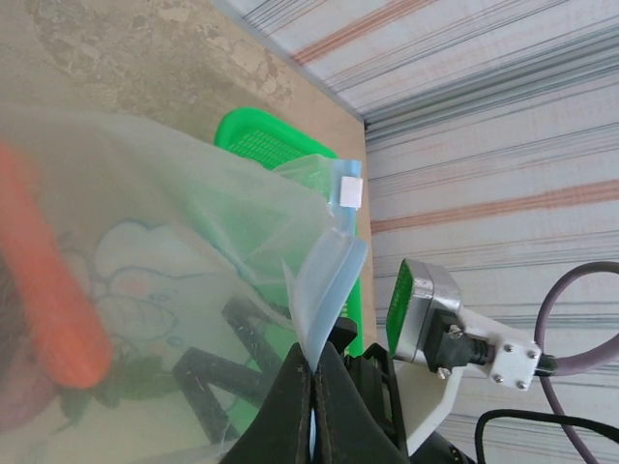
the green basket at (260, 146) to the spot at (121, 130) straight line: 157 millimeters.
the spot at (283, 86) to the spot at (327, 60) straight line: 139 millimeters.
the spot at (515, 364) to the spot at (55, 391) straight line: 300 millimeters.
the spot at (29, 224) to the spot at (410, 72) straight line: 705 millimeters.
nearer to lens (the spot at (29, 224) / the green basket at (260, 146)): The spot at (29, 224).
